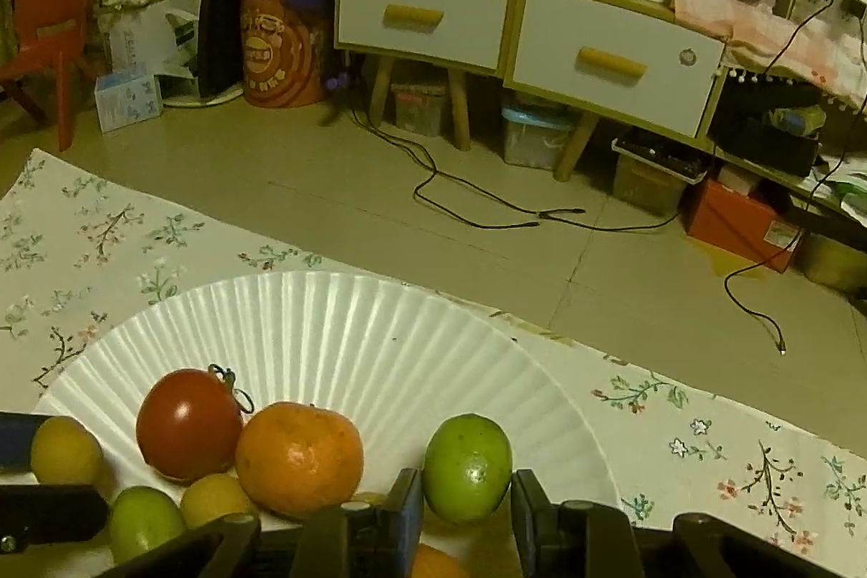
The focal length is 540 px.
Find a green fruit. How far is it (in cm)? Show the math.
Location: (468, 463)
Edge pixels: (423, 468), (512, 468)
Size in pixels = 512 − 423 = 89 px
Physical size ≈ 2.5 cm
Distance = focal length × physical size ÷ size in pixels = 540 × 2.5 ÷ 89 = 15.2 cm
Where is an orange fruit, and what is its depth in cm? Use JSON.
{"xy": [296, 456], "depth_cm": 15.7}
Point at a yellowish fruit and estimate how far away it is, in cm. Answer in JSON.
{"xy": [65, 453], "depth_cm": 12.3}
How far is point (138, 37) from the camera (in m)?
1.065
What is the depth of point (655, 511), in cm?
20.1
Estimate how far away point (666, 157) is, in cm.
91.7
